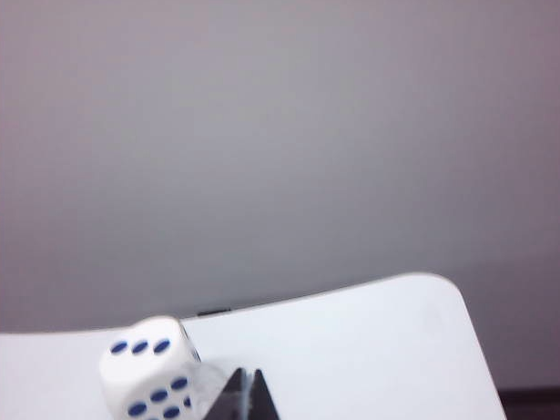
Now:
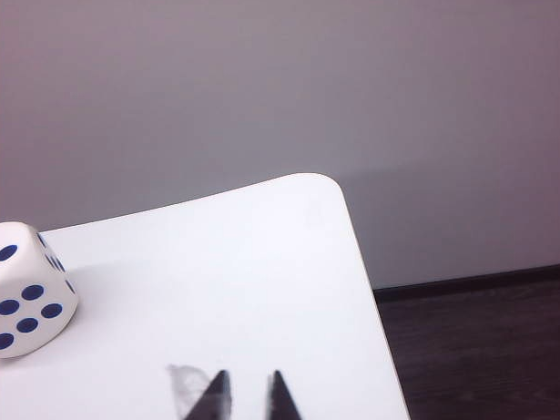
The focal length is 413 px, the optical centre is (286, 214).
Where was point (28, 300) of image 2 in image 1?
[174, 390]
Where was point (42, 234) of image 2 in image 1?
[180, 323]
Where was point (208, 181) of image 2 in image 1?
[318, 269]
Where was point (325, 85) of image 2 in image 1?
[435, 179]
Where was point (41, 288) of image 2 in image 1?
[185, 380]
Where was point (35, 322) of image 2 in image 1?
[178, 411]
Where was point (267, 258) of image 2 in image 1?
[386, 364]
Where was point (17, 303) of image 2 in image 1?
[166, 393]
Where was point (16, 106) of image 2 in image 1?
[161, 204]
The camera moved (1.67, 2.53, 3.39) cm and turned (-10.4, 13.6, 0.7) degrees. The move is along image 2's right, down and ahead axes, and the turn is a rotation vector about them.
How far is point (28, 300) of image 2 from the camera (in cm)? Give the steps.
Match in image 1: (174, 390)
Lens distortion: small
With the camera's turn undone = (174, 390) rotated by (10.4, -13.6, -0.7) degrees = (72, 321)
Disparity in x = 72 - 28 = 44 px
Pixels from centre = 72 - 286 = -214 px
Depth = (focal length × move right - pixels from centre × move ahead) / disparity = (413 × 1.67 - (-214) × 3.39) / 44 = (689.71 - (-725.46)) / 44 = 1415.17 / 44 = 32.2 cm
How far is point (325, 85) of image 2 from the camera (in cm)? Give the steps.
Match in image 1: (435, 179)
Lens distortion: small
With the camera's turn undone = (435, 179) rotated by (10.4, -13.6, -0.7) degrees = (333, 104)
Disparity in y = 104 - 85 = 19 px
Pixels from centre = 104 - 214 = -110 px
Depth = (focal length × move down - pixels from centre × move ahead) / disparity = (413 × 2.53 - (-110) × 3.39) / 19 = (1044.89 - (-372.9)) / 19 = 1417.79 / 19 = 74.6 cm
